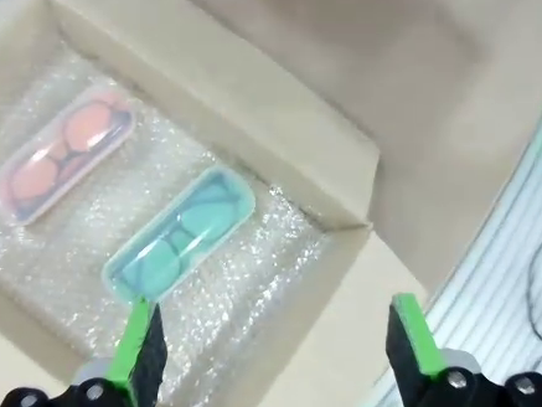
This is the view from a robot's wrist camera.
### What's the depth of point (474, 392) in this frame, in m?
The camera sees point (474, 392) at a depth of 0.093 meters.

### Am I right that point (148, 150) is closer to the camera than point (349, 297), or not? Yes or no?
No

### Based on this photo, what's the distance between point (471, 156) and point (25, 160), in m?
The distance from point (471, 156) to point (25, 160) is 0.502 meters.

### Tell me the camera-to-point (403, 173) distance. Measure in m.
The camera is separated from point (403, 173) by 0.487 meters.

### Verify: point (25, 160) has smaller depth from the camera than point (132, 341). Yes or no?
No

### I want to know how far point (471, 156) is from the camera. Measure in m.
The distance from the camera to point (471, 156) is 0.508 meters.

